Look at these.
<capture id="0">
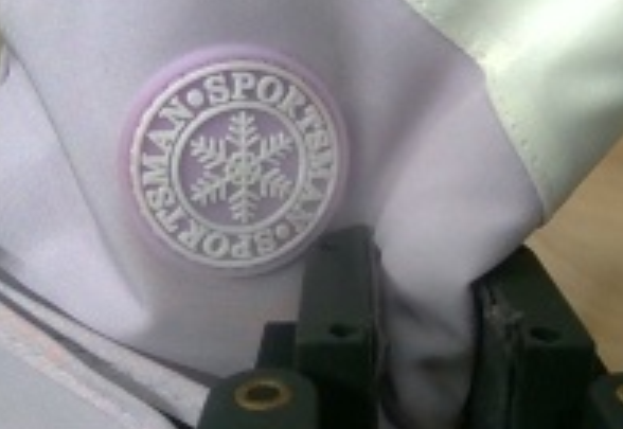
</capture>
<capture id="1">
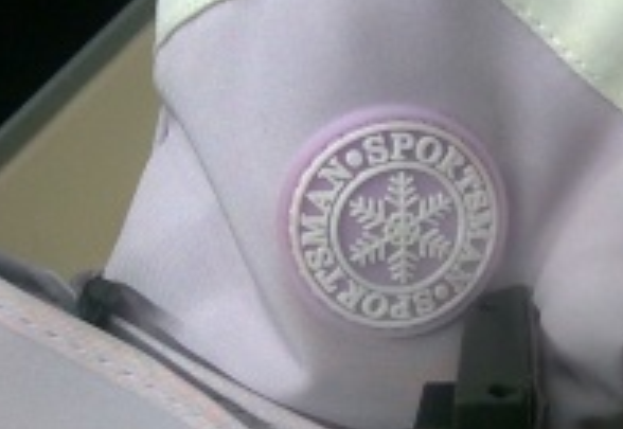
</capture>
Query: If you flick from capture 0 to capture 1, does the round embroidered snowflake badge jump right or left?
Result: right
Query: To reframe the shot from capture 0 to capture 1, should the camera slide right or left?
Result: left
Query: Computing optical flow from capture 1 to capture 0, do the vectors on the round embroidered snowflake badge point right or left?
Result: left
